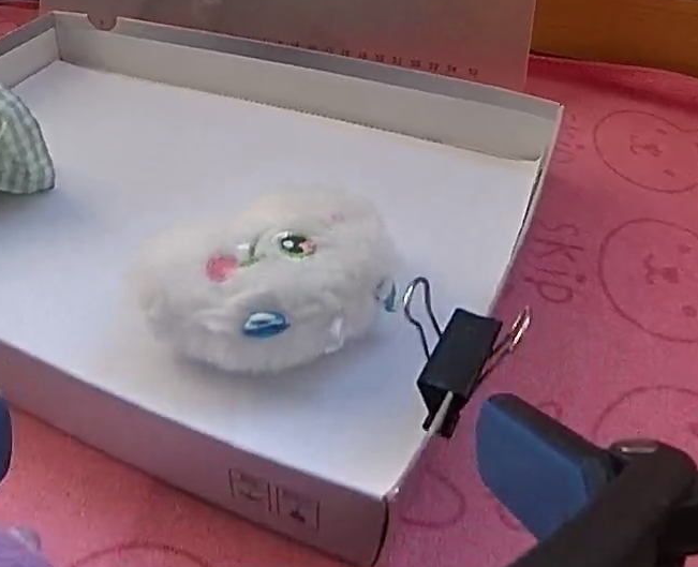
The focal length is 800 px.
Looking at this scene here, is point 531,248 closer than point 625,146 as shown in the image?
Yes

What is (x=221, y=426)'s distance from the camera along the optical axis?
0.243 m

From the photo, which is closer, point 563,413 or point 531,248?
point 563,413

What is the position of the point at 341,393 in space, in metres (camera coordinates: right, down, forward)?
(-0.002, 0.036, 0.256)

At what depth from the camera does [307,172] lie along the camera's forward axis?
1.158ft

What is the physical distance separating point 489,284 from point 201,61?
202 millimetres

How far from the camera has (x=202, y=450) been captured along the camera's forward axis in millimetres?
201

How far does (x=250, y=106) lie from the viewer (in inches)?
15.56

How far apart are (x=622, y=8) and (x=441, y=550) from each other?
0.329 m

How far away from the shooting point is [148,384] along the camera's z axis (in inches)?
10.02

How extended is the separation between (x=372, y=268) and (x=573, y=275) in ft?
0.323

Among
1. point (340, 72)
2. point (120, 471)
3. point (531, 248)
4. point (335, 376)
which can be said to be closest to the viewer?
point (120, 471)

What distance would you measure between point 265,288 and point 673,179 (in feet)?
0.757

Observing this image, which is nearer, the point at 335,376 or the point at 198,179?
the point at 335,376

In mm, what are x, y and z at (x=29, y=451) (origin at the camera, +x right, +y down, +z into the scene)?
(-97, 53, 228)

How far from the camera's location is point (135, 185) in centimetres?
34.2

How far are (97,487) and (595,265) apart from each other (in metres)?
0.206

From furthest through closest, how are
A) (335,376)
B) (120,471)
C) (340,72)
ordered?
(340,72) > (335,376) > (120,471)

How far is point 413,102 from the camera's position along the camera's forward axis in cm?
36.6

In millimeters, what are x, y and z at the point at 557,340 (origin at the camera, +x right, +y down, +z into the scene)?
(74, 21, 279)

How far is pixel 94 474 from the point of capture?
225 millimetres

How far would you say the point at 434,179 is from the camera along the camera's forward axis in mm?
350

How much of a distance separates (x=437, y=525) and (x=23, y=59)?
1.131 feet
